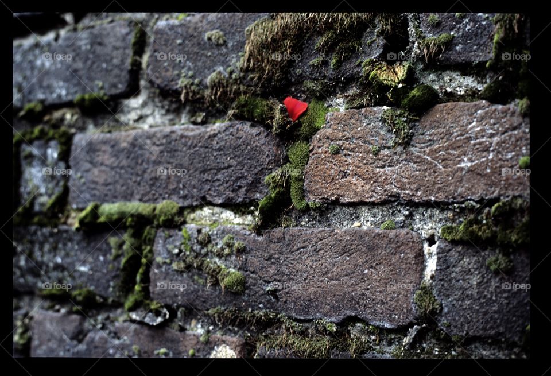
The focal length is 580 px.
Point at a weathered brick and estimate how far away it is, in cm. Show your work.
Pixel: (301, 273)
Edges: (152, 268), (420, 275)
Size in the image = √((420 − 152)² + (275 − 268)²) = 268 px
Actual size ≈ 20.5 cm
Distance = focal length × actual size / size in the image = 580 × 20.5 / 268 = 44.4 cm
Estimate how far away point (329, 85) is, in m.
0.447
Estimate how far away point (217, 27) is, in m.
0.484
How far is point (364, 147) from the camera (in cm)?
42.8
